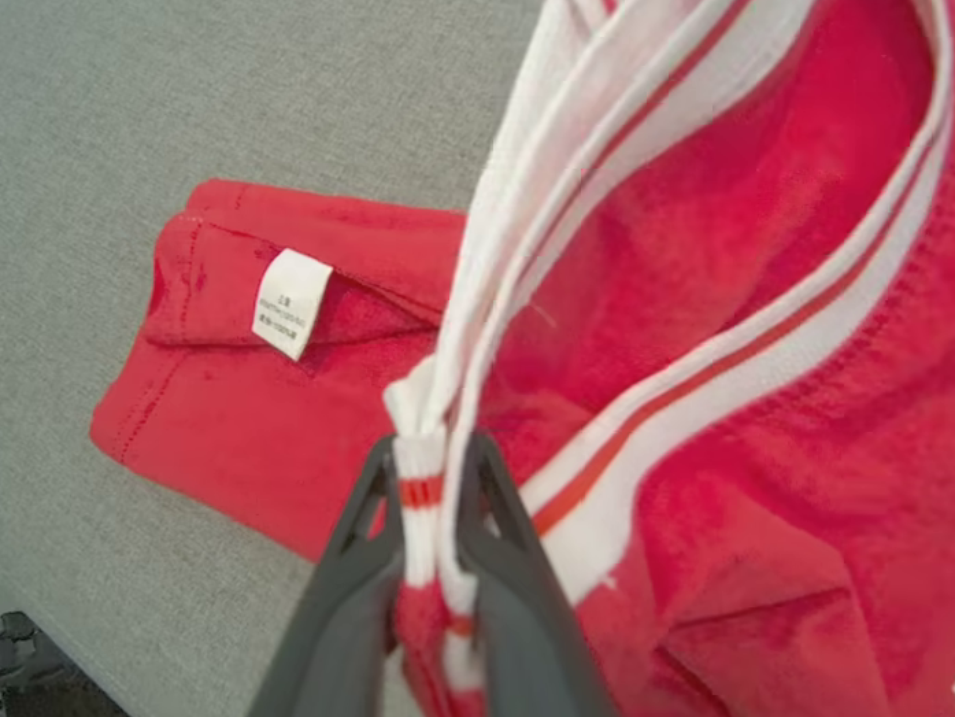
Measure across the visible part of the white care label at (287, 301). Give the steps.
True size ≈ 3.1 cm
Edges: (272, 345), (305, 255)
Size in the image = √((305 − 272)² + (345 − 255)²) = 96 px
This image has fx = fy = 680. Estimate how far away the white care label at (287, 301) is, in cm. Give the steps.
Depth = focal length × true size ÷ size in the image = 680 × 3.1 ÷ 96 = 22.0 cm
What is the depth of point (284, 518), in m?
0.223
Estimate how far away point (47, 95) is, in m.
0.322
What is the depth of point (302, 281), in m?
0.211
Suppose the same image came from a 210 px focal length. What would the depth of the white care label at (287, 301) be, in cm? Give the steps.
Depth = focal length × true size ÷ size in the image = 210 × 3.1 ÷ 96 = 6.8 cm
